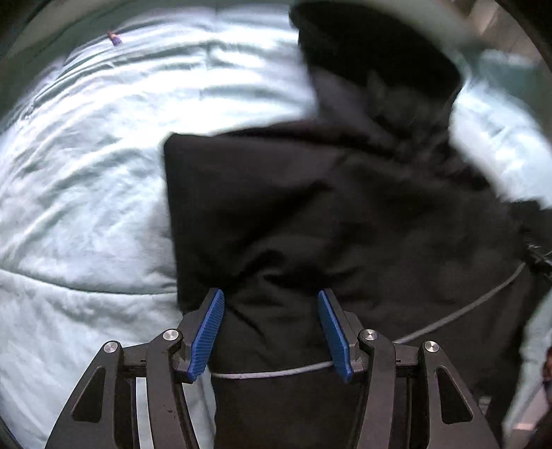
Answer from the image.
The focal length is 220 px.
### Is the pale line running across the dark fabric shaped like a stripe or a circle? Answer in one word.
Stripe

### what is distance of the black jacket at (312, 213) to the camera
13.1 centimetres or so.

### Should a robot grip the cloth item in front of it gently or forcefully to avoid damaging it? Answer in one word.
Gently

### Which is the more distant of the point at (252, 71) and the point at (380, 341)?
I think the point at (252, 71).

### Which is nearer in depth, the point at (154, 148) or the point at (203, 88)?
The closer one is the point at (154, 148).

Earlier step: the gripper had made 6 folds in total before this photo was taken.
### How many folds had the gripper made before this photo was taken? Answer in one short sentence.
The gripper had made 6 folds.

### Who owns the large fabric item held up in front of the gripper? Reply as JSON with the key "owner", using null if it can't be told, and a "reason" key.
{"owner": null, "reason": "The photo can't show who owns it."}

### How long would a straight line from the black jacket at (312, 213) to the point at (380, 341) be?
Roughly 8.3 centimetres.

